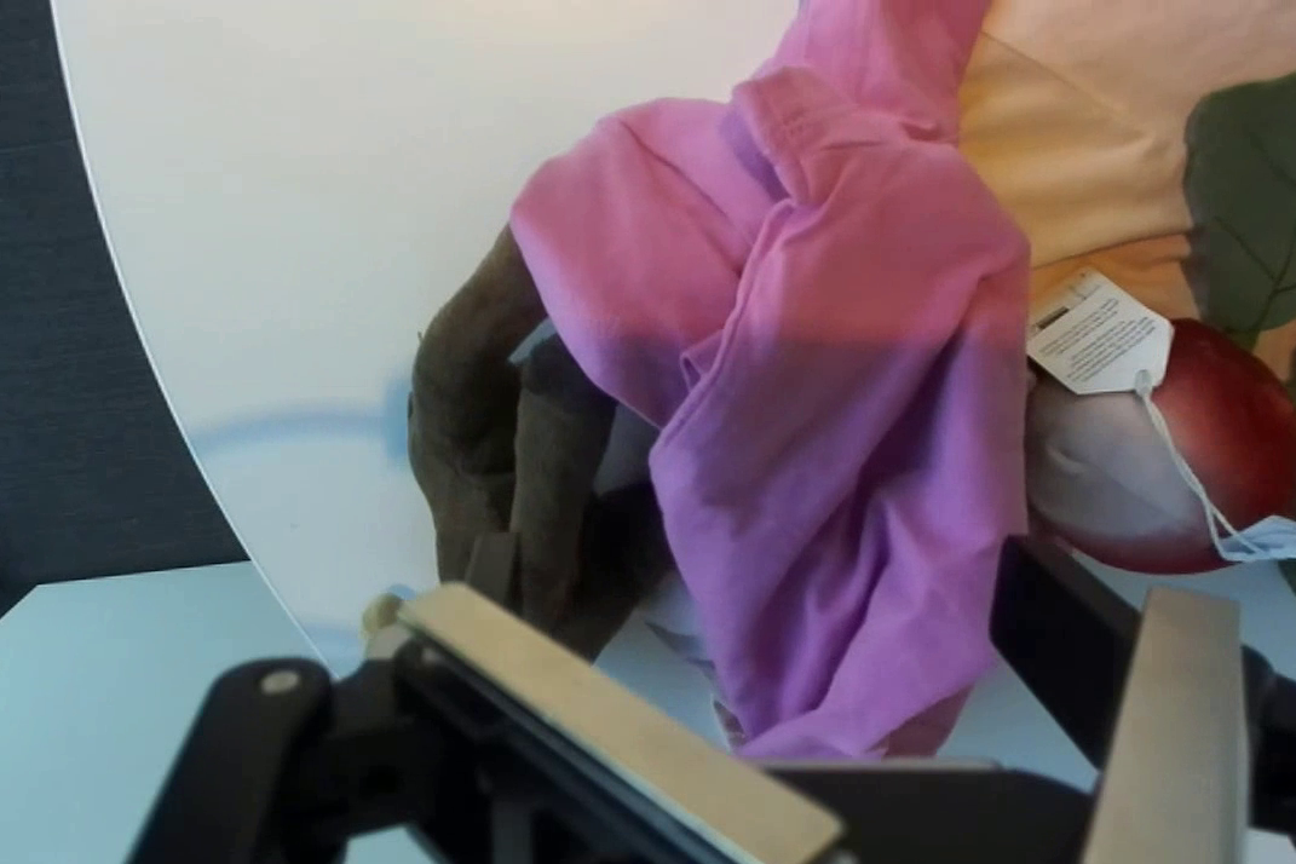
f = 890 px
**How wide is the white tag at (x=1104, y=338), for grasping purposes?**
0.043 metres

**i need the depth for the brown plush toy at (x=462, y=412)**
Its depth is about 0.270 metres.

